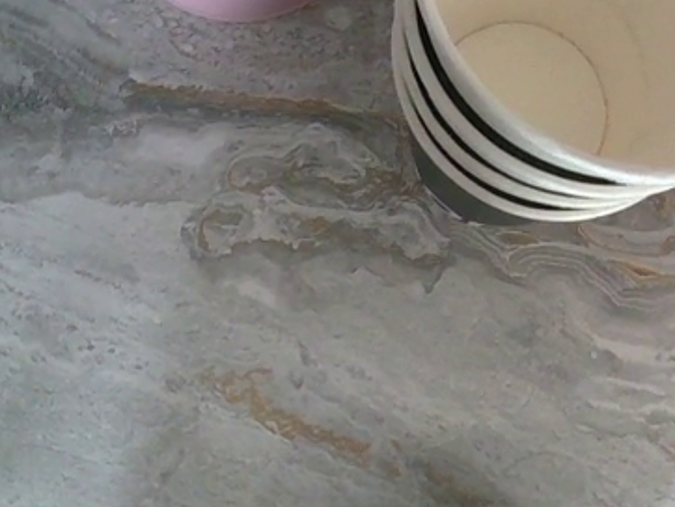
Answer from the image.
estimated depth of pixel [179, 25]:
31 cm
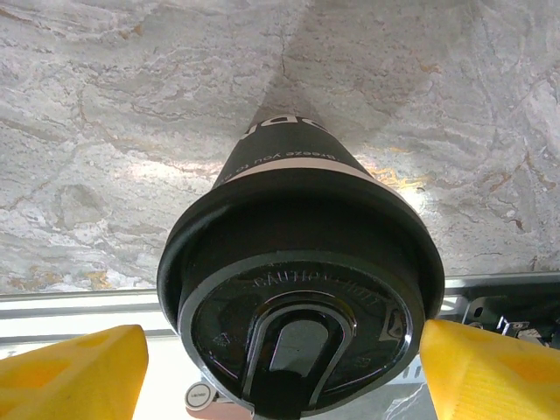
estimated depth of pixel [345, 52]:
18 cm
